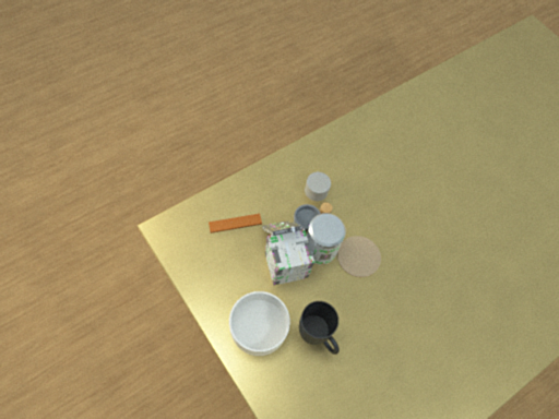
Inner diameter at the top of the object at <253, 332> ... 11 cm
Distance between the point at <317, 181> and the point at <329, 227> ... 16 cm
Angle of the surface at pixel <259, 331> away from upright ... 90 deg
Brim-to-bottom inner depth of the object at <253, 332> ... 5 cm
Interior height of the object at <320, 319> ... 8 cm
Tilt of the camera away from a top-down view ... 27 deg
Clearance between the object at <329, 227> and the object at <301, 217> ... 1 cm
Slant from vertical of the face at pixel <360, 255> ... 90 deg
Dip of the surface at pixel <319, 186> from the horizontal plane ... 1 deg
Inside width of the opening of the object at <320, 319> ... 7 cm
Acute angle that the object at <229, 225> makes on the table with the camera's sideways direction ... 13 deg
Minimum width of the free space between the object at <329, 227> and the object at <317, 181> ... 8 cm
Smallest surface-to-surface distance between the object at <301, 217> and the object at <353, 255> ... 6 cm
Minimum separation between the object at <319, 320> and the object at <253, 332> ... 2 cm
